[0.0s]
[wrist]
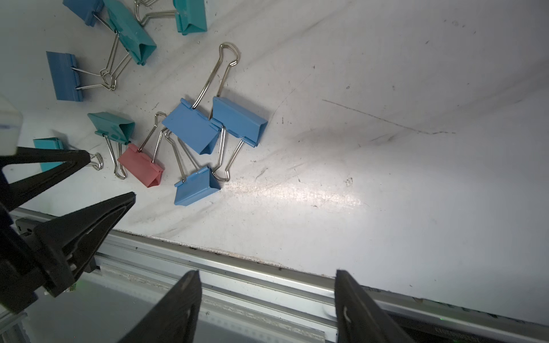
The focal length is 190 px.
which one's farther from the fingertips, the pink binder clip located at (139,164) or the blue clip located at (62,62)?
The blue clip.
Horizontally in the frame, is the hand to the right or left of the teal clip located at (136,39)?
Right.
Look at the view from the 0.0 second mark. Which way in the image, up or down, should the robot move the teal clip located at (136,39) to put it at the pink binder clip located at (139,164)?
Down.
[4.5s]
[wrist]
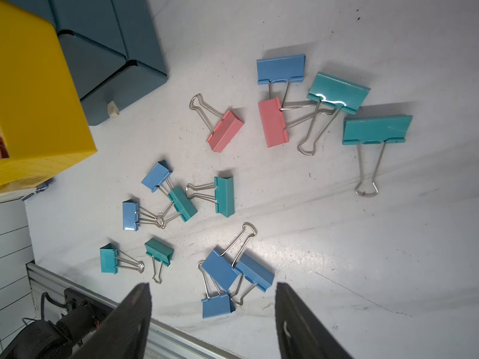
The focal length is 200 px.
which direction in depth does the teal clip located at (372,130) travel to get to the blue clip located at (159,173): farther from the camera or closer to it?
Farther.
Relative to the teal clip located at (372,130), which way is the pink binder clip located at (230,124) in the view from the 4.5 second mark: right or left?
Left.
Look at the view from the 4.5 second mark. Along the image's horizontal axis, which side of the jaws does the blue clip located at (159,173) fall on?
Left.
